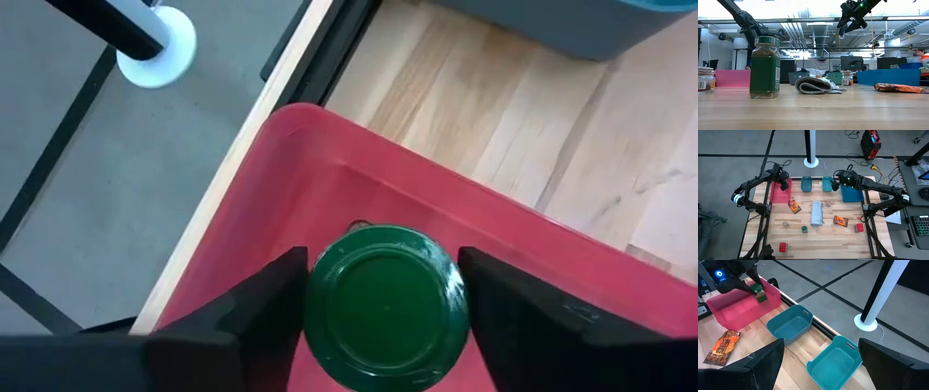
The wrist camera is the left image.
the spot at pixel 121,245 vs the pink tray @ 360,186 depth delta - 961 millimeters
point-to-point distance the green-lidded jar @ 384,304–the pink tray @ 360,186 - 125 millimeters
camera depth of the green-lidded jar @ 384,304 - 91 millimeters
